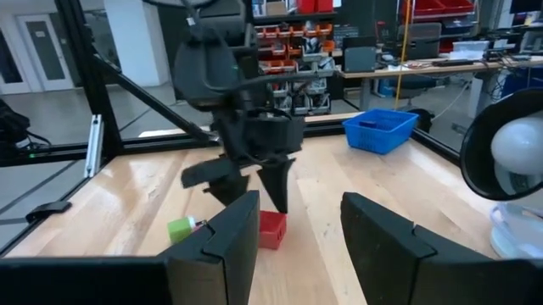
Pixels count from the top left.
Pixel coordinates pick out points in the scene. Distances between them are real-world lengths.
Q1. What's the straight distance from pixel (151, 64) over to pixel (489, 184)? Tell me briefly.
A1. Somewhere around 531 cm.

Q2. How far do you reckon pixel (369, 42) is from pixel (1, 63)? Tell me briefly.
A2. approx 549 cm

Q3. Find the distance between pixel (31, 252) and the camera. Answer in a sentence.
A3. I'd say 37 cm.

Q4. Which sits closer to the camera, pixel (1, 63) or pixel (369, 42), in this frame? Answer in a sentence.
A4. Pixel (369, 42) is closer.

Q5. Pixel (179, 173) from pixel (112, 196), distance? Answer in a sentence.
A5. It comes to 13 cm.

